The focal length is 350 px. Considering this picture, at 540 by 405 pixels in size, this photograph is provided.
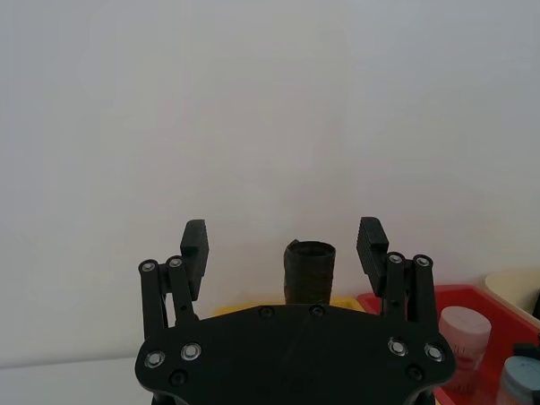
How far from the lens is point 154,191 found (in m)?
0.415

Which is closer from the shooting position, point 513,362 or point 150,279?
point 150,279

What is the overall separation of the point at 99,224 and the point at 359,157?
323 millimetres

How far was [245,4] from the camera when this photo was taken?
38.0 centimetres

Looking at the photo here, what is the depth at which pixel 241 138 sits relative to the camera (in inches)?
16.21

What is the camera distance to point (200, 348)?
10.6 centimetres

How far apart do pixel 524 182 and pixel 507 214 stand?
0.169ft

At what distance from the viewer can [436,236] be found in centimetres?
48.5

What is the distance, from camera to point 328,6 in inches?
15.52

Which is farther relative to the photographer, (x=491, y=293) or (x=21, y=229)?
(x=491, y=293)

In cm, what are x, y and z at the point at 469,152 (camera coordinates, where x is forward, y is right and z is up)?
(47.0, 26.9, 6.7)

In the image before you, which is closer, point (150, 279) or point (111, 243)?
point (150, 279)

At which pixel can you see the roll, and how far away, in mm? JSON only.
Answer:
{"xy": [308, 271], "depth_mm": 318}

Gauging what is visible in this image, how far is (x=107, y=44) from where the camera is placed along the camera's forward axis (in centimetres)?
36.9

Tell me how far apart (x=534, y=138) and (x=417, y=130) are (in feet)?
0.615

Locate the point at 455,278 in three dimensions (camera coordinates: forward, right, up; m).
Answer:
(0.513, 0.272, -0.111)

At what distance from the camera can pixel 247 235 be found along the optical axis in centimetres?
44.0

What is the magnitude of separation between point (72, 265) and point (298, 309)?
395 millimetres
